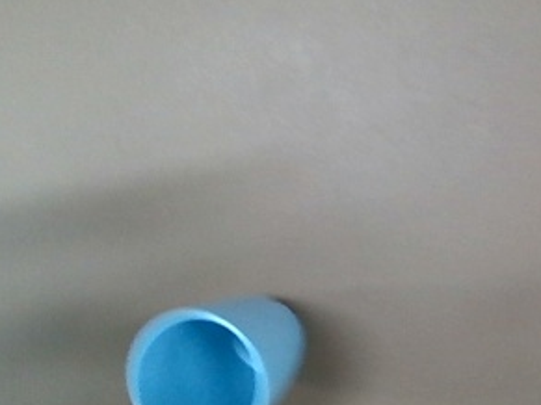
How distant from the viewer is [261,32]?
0.487 meters

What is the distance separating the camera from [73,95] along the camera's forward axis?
540mm

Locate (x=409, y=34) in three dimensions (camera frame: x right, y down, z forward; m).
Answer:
(0.089, -0.107, 0.451)

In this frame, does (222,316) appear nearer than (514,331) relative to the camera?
Yes

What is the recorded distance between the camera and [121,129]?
1.732 feet

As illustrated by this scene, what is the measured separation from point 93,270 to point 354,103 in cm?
22.4

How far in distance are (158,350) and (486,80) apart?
255 millimetres

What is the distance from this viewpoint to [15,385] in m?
0.573

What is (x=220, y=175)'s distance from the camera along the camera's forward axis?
50.4cm

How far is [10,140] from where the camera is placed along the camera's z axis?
0.560 metres

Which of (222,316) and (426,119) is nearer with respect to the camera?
(222,316)

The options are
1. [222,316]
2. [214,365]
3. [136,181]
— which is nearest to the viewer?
[222,316]

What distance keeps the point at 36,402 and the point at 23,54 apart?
0.253 metres

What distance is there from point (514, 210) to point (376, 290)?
10.4 cm

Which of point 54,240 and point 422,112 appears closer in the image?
point 422,112

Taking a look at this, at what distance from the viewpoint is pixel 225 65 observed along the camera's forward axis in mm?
497

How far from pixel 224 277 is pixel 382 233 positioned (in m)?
0.116

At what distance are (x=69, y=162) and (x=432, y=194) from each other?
10.25 inches

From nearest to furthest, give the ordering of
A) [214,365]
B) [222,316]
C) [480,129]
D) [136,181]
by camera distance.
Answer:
[222,316] → [480,129] → [214,365] → [136,181]

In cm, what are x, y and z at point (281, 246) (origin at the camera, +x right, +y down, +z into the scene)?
(0.9, 2.9, 49.1)

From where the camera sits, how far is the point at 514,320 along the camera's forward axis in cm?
43.8

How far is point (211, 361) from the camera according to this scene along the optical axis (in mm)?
469

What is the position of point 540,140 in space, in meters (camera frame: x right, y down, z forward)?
(0.167, -0.039, 0.426)
